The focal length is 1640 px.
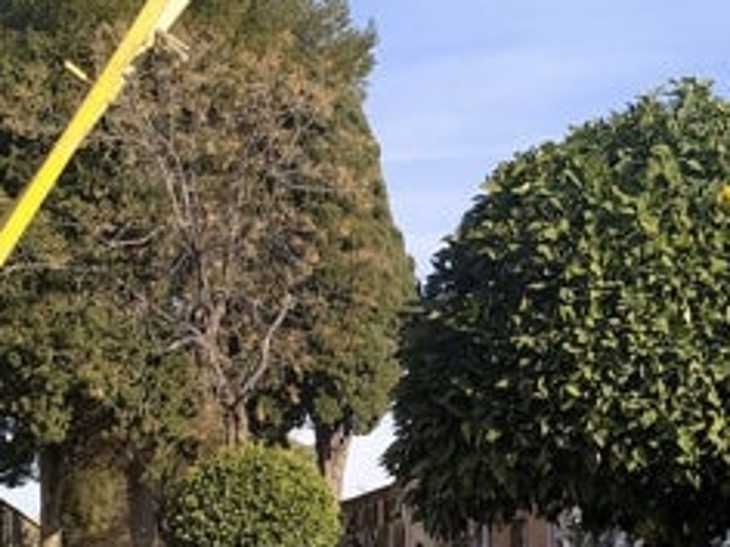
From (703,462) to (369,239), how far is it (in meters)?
28.8

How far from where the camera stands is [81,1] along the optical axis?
36403 mm

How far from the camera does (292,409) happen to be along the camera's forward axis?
35669 millimetres

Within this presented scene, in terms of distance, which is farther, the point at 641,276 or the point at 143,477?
the point at 143,477

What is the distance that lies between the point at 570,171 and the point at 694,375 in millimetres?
1031

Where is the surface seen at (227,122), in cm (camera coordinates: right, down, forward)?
(-250, -275, 3015)

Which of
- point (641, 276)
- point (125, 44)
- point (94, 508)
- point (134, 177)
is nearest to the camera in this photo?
point (641, 276)

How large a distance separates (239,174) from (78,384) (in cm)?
582

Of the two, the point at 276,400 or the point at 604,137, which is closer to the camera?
the point at 604,137

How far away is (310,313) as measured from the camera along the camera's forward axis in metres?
32.3

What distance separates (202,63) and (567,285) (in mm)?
25399

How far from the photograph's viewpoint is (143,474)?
116 ft

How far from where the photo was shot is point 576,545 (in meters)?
24.7

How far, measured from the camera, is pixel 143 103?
97.4ft

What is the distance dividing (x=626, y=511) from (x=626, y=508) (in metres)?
0.03

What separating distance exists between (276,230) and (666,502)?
81.1 feet

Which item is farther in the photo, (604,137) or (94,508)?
(94,508)

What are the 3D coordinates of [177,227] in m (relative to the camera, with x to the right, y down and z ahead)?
(-3.44, -0.85, 30.36)

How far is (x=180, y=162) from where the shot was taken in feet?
98.3

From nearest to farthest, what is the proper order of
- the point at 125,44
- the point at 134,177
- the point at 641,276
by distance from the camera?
the point at 641,276
the point at 125,44
the point at 134,177

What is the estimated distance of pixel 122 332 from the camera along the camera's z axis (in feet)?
109

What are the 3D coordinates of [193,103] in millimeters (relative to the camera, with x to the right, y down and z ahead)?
(-3101, -3065, 29957)

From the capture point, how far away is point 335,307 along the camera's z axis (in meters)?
33.7
